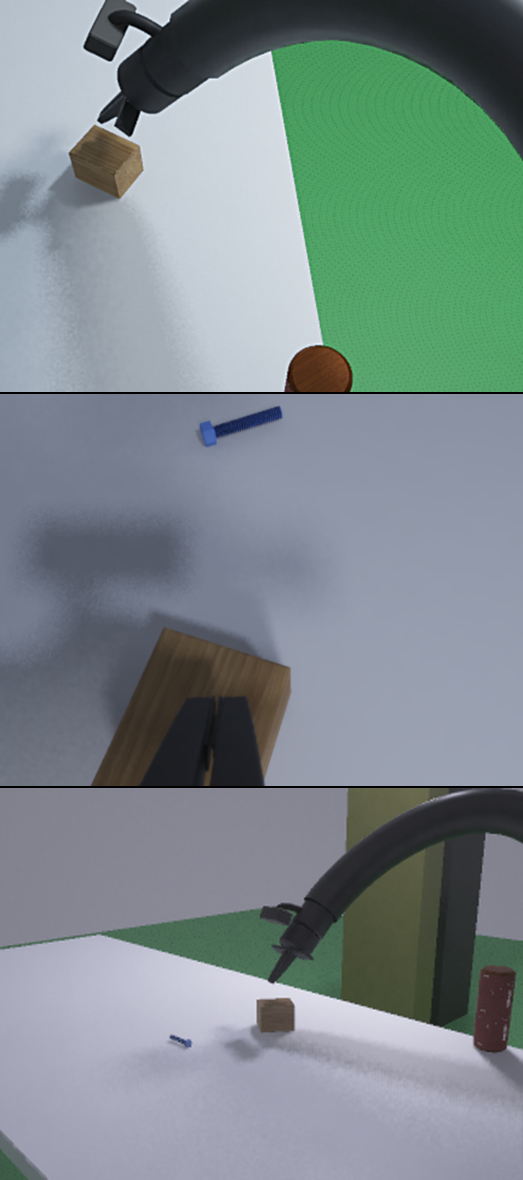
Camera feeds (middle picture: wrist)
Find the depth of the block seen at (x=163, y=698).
5.4 in.
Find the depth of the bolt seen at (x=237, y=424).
9.6 in.
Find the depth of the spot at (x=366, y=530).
8.5 in.
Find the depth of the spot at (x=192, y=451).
9.7 in.
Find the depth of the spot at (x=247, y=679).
5.5 in.
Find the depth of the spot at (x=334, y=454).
9.4 in.
